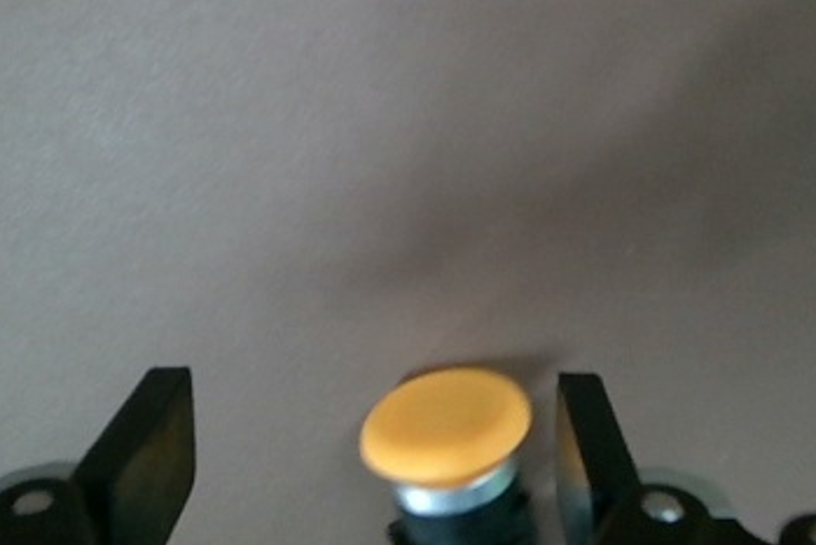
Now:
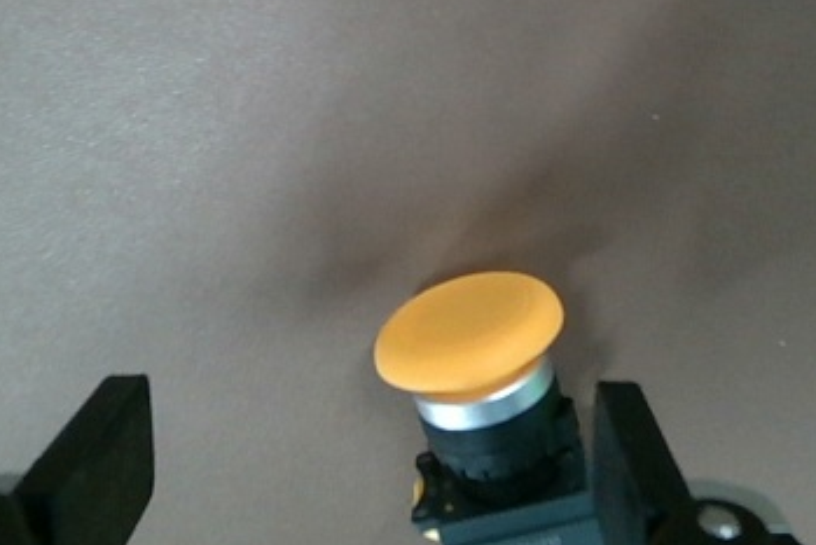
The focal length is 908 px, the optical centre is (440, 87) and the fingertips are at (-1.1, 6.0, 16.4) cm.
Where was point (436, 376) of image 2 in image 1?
[413, 465]
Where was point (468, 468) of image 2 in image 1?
out of view
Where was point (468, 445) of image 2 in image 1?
[435, 527]
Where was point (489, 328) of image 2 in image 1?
[464, 427]
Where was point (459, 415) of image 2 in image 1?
[430, 500]
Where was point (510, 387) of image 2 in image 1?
[477, 480]
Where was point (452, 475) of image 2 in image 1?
out of view
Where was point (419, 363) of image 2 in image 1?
[400, 452]
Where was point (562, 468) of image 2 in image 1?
out of view
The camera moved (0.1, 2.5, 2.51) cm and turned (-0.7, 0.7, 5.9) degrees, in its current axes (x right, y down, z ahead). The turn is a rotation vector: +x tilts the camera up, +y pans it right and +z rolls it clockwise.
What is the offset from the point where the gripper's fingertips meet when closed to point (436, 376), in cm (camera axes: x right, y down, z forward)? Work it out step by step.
Match in image 1: (413, 465)
Lens distortion: small
Corrected for the turn = (413, 465) rotated by (0.7, -0.7, -5.9) degrees = (440, 453)
Shift in y = 453 - 376 = 77 px
Pixels from centre = 453 - 87 = 366 px
Depth = (focal length * move down - pixels from centre * move ahead) / shift = (908 * 2.5 - 366 * 2.51) / 77 = (2270 - 918.66) / 77 = 1351.34 / 77 = 17.5 cm
Right of the camera = (x - centre x) * depth / focal length = (436 - 440) * 17.5 / 908 = -0.1 cm
Down from the camera = (y - centre y) * depth / focal length = (376 - 87) * 17.5 / 908 = 5.6 cm
Offset = (right, down, depth) - fingertips = (-0.1, 5.6, 17.5) - (-1.1, 6.0, 16.4) = (1.0, -0.4, 1.1) cm
Is that point where the fingertips would close? maybe
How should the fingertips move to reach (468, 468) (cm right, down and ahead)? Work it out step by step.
Match in image 1: out of view, so can't triangulate
Estimated depth ~ 17.7 cm
Right of the camera = (x - centre x) * depth / focal length = (468 - 440) * 17.7 / 908 = 0.5 cm
Down from the camera = (y - centre y) * depth / focal length = (468 - 87) * 17.7 / 908 = 7.4 cm
Offset = (right, down, depth) - fingertips = (0.5, 7.4, 17.7) - (-1.1, 6.0, 16.4) = (1.6, 1.4, 1.3) cm
Is that point where the fingertips would close? maybe
